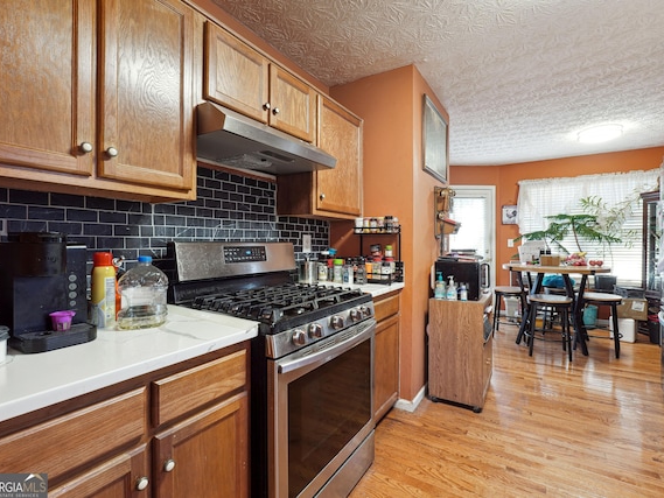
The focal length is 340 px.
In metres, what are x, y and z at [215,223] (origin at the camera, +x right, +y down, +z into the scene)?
(-0.63, -0.14, 1.86)

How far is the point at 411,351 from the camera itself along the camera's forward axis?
92.1 inches

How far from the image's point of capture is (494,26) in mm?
1937

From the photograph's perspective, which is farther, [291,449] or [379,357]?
[379,357]

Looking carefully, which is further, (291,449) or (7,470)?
(291,449)

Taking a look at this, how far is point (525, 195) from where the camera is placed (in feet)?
16.7

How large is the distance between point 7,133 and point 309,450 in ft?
4.61

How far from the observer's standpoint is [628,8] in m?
1.77

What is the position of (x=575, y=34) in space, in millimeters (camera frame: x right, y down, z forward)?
(1497, -1316, 2010)

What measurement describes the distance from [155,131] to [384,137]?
163 centimetres

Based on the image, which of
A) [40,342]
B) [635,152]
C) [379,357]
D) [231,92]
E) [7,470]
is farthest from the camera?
[635,152]

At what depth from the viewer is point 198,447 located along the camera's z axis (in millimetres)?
1023

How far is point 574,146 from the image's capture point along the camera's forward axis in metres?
4.27

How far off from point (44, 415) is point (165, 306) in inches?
23.7

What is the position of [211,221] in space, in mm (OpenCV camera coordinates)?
(-638, -150, 1842)

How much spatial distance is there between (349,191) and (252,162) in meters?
0.77

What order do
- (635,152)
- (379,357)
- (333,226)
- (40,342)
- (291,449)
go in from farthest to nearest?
1. (635,152)
2. (333,226)
3. (379,357)
4. (291,449)
5. (40,342)

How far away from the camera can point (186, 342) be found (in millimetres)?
1025

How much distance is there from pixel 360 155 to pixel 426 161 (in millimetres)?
514

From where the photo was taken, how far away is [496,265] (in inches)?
210

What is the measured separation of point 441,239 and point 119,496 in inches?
108

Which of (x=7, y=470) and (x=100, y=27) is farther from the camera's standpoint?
(x=100, y=27)

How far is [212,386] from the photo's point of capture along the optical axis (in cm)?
106
